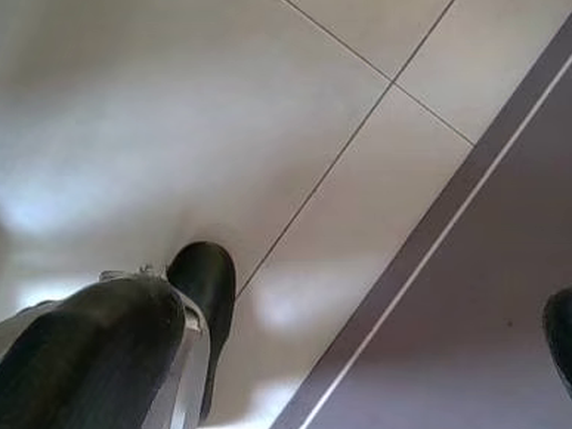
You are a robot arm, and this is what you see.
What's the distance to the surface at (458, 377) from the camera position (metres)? About 0.606 metres.
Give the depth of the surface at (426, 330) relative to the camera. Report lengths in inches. About 23.9 inches.
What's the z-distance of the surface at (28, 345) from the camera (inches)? About 2.7 inches.
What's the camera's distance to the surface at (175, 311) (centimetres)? About 10.0 centimetres.
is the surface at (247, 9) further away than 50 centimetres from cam Yes.
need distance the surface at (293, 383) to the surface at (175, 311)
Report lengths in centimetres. About 54.1 centimetres.
